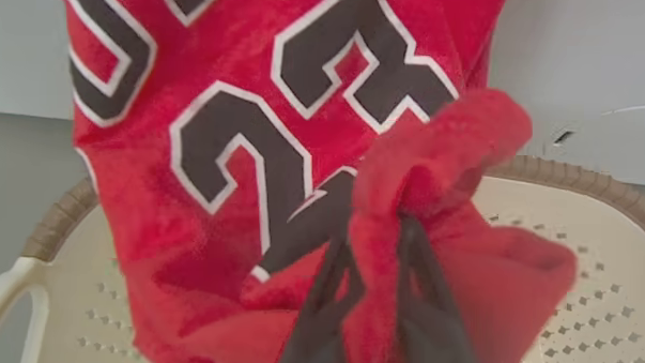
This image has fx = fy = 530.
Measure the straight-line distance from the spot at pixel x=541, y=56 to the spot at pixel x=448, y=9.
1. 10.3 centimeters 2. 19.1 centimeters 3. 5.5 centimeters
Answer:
1
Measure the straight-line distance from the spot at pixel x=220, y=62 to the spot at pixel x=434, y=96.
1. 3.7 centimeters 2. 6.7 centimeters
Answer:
2
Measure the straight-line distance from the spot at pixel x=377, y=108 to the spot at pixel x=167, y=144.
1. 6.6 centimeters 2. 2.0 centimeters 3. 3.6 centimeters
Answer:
1
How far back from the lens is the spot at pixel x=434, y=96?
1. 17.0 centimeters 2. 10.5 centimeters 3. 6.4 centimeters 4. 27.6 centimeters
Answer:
1
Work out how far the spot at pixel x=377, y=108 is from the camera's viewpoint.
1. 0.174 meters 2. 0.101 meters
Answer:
1
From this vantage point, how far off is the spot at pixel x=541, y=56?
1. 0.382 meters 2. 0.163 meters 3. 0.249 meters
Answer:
3
